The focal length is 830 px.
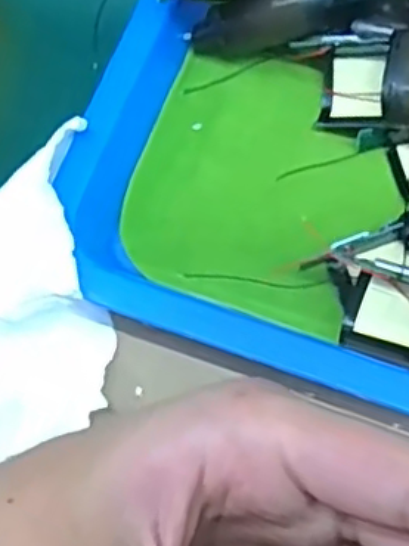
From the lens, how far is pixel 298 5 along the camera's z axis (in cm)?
33.0

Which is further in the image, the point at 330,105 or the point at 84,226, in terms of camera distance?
the point at 330,105

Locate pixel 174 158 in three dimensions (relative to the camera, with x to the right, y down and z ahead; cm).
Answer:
(-1.2, -4.8, 34.4)

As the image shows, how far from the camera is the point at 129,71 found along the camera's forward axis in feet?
1.085

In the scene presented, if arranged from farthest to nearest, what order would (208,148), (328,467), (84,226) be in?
(208,148) > (84,226) > (328,467)

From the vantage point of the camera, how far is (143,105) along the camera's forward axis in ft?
1.113

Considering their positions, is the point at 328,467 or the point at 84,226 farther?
the point at 84,226

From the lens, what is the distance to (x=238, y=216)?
1.107 ft

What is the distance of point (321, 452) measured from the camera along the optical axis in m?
0.165

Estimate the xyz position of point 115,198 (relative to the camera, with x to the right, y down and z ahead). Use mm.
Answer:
(-36, -30, 332)

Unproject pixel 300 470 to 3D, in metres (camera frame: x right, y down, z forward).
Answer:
(0.019, 0.039, 0.168)

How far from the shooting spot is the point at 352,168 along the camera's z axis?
342mm

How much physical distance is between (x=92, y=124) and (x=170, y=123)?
0.042 meters

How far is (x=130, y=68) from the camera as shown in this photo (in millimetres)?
331

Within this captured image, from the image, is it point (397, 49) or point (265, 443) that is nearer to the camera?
point (265, 443)

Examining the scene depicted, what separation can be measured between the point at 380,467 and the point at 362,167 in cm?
20.3

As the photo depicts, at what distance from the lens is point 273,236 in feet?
1.097

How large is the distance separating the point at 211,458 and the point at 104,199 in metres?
0.171

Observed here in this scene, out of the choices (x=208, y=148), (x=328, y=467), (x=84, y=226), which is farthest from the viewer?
(x=208, y=148)

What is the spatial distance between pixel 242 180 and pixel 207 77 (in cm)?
5.2

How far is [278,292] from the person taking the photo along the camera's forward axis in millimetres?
321

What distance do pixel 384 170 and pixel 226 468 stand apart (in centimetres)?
19.9

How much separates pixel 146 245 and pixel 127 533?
0.166 m
